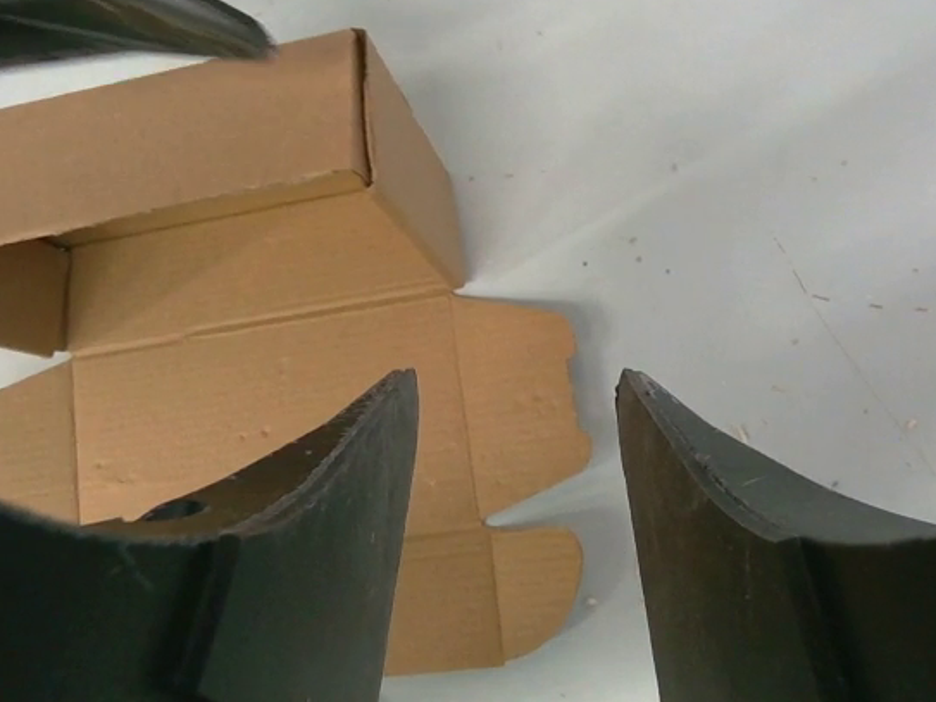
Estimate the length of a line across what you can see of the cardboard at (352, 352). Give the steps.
Physical span ≈ 22.6 cm
Endpoints: (35, 352), (573, 352)
Span in pixels = 573 - 35 = 538 px
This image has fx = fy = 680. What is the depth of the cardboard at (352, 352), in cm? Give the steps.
Distance = focal length · physical span / span in pixels = 680 · 22.6 / 538 = 28.6 cm
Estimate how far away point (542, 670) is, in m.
0.249
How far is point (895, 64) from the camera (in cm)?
25.4
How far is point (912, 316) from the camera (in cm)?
24.3
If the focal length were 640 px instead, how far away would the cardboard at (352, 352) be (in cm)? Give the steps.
Distance = focal length · physical span / span in pixels = 640 · 22.6 / 538 = 26.9 cm
